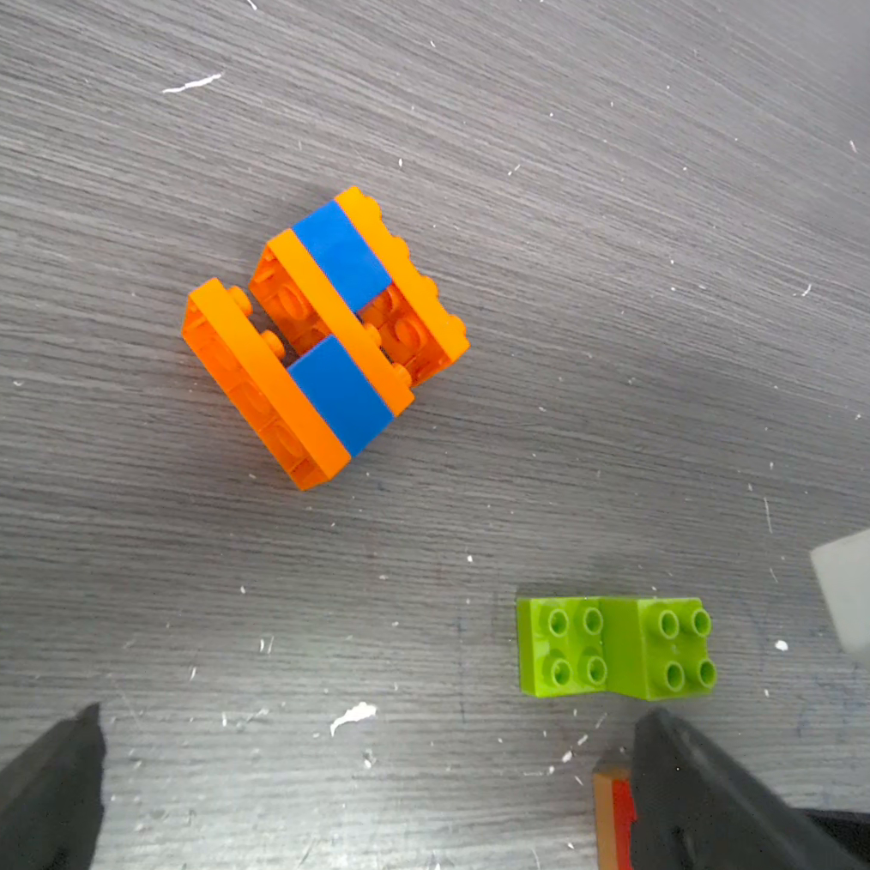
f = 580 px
(1) Going to the lime green brick seen at column 627, row 646 after the blue block seen at column 329, row 377, would the gripper head left or right?
Solution: Right
(2) Would the lime green brick seen at column 627, row 646 have to move rightward in the image to sit directly above or below the blue block seen at column 329, row 377?
Solution: No
